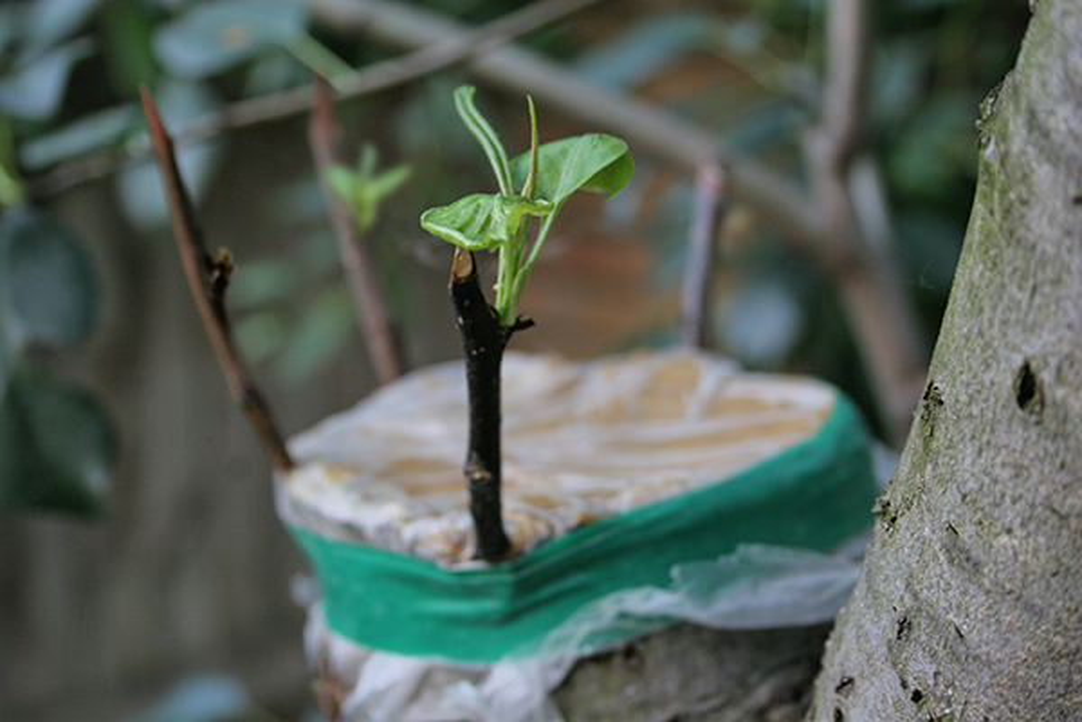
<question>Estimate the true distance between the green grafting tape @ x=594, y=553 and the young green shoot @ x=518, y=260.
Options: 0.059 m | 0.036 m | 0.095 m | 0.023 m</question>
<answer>0.095 m</answer>
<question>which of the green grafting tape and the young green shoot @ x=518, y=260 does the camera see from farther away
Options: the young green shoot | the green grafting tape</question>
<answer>the green grafting tape</answer>
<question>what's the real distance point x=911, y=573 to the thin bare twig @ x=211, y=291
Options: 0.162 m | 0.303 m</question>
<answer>0.162 m</answer>
